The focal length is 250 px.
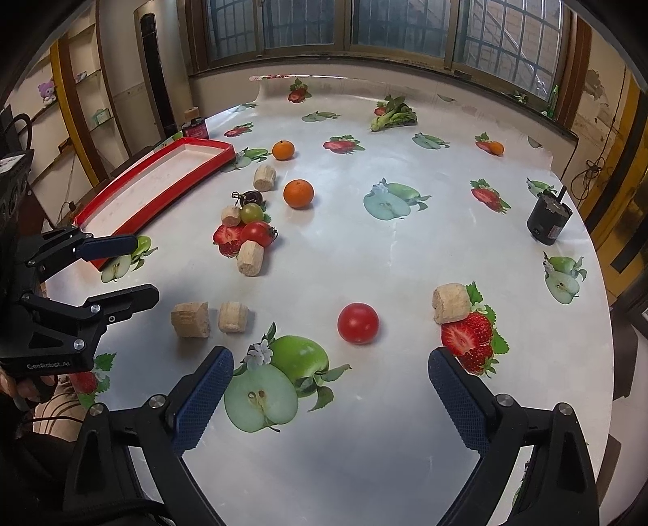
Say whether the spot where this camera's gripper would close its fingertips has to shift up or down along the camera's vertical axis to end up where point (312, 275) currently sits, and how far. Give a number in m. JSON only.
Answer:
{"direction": "up", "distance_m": 0.039}

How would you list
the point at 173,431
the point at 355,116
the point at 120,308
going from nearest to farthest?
the point at 173,431 → the point at 120,308 → the point at 355,116

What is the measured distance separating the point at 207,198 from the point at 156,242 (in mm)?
100

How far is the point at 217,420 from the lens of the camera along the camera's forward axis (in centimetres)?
15.6

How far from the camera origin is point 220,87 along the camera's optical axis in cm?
142.4

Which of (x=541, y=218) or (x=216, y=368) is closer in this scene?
(x=216, y=368)

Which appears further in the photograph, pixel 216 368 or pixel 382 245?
pixel 382 245

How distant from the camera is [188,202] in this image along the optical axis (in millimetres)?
314

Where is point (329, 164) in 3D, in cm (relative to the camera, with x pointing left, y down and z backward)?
(0.1, -17.9, -36.0)

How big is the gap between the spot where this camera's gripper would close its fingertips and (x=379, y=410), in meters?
0.079

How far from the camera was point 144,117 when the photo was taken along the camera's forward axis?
138.3cm

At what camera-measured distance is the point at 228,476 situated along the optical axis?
0.425ft

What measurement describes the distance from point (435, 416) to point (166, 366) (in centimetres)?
23.0

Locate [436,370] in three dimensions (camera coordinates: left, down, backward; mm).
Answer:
(-49, 43, -103)

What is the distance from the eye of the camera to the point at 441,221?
0.934ft

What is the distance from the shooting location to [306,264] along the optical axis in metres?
0.245

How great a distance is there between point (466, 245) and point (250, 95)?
1.933m

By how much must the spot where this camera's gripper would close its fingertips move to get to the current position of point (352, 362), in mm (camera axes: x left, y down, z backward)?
(-16, 30, -59)

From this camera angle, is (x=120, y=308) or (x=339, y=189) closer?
(x=120, y=308)

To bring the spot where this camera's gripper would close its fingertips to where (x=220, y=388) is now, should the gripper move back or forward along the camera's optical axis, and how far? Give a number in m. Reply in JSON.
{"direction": "back", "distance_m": 0.037}

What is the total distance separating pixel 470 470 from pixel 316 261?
239 millimetres

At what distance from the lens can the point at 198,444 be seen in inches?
5.58

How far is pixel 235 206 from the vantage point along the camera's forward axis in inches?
10.54

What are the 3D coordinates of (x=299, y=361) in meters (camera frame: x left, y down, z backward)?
(0.025, 0.066, -0.188)

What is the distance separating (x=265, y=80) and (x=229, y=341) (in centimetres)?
76.7

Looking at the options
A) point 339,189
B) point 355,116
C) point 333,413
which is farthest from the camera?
point 355,116

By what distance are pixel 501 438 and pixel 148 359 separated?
0.258m
